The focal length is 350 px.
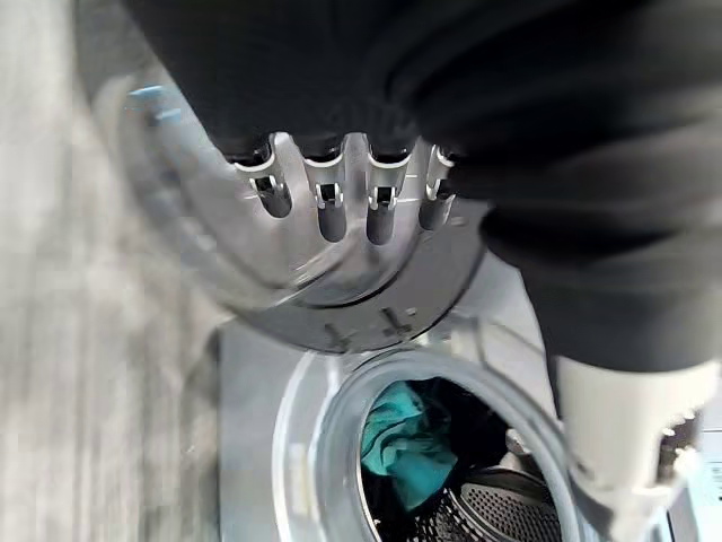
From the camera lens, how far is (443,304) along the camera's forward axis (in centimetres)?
34.1

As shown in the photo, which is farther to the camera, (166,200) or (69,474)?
(69,474)

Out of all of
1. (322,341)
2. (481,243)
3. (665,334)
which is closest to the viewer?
(665,334)

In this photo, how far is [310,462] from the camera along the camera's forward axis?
0.503 metres

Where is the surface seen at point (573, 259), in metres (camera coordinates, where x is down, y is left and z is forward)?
(-0.006, -0.035, 0.060)

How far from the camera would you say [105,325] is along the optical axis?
20.95 inches

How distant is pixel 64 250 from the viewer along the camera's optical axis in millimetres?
508

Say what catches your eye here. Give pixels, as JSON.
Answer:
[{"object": "teal cloth", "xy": [403, 444]}]

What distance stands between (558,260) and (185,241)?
1.253ft

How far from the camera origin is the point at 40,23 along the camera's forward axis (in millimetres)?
522

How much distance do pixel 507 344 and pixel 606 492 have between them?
28.3 cm

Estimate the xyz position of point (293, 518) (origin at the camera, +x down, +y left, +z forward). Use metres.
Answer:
(0.317, 0.104, 0.494)

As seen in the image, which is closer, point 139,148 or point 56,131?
point 139,148

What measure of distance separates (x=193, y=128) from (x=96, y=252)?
35.3 cm

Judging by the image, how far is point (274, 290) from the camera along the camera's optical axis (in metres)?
0.402

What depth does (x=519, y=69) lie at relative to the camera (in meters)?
0.048

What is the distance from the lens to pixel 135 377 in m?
0.551

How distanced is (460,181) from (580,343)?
4.0 cm
